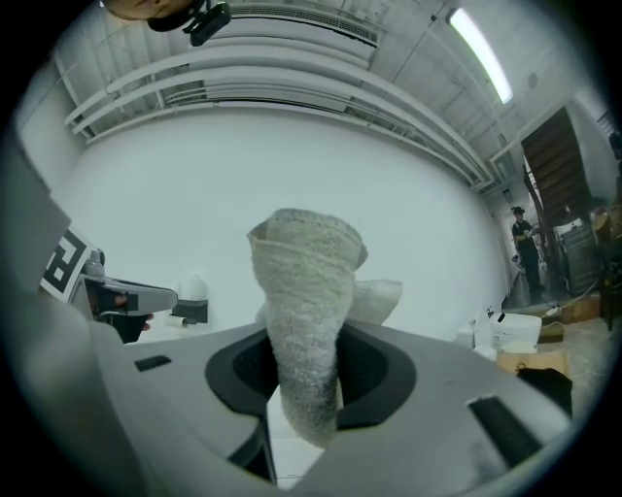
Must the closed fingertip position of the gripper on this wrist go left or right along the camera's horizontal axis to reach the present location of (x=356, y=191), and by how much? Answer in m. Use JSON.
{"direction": "right", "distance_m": 0.305}

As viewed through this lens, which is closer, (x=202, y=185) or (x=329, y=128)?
(x=202, y=185)

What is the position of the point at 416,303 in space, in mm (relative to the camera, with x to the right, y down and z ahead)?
(670, 379, 787)

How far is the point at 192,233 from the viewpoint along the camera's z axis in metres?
0.599

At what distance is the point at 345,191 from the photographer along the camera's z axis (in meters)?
0.910

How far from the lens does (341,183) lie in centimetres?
92.5

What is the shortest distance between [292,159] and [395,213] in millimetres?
817

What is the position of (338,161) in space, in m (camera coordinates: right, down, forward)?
(0.198, -0.620, 0.997)

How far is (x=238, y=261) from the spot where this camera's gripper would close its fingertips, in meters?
0.607

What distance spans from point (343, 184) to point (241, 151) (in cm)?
72.0

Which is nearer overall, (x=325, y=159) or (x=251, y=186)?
(x=251, y=186)

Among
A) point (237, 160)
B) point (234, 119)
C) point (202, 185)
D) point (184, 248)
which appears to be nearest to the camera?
point (184, 248)

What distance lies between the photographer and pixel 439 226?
110.9 cm

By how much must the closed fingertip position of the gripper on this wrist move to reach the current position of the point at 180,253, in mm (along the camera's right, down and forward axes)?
(-618, -9, 449)

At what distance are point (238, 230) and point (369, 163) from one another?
112.8 cm

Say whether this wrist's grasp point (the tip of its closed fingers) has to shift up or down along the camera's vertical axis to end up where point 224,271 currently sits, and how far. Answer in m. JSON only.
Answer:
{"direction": "down", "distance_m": 0.066}

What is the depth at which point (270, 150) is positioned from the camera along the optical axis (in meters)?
0.878

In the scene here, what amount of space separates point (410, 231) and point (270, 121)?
4.684ft

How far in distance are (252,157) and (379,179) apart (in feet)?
3.137

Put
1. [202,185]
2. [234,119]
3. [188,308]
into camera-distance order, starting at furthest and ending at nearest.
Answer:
[234,119] > [202,185] > [188,308]

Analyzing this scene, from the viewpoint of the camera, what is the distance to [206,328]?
19.36 inches

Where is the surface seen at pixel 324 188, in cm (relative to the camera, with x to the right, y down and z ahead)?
(7.5, -34.7, 87.1)

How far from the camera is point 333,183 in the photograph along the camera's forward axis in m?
0.905

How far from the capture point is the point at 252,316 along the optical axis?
56.1cm

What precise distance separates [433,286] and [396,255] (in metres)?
0.430

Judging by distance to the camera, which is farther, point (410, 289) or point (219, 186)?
point (410, 289)

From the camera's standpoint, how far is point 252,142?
0.871m
